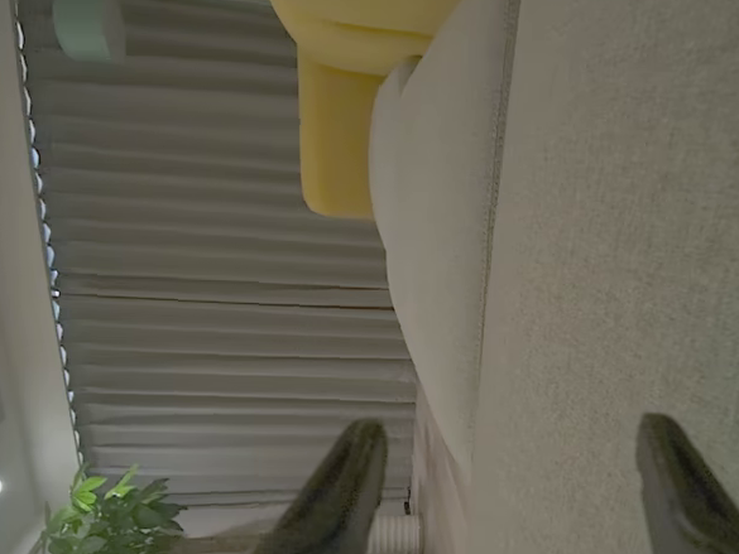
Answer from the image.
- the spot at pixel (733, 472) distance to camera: 12.1 centimetres
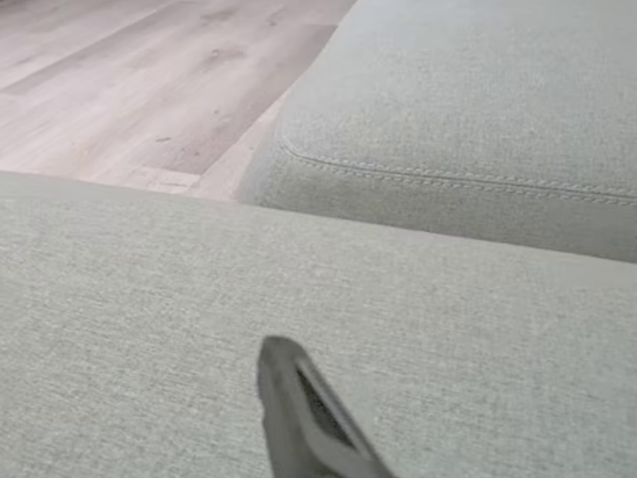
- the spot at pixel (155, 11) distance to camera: 250.8 centimetres
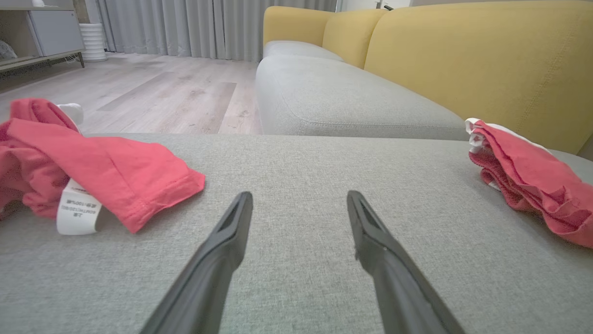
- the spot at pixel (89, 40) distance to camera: 236.2 centimetres
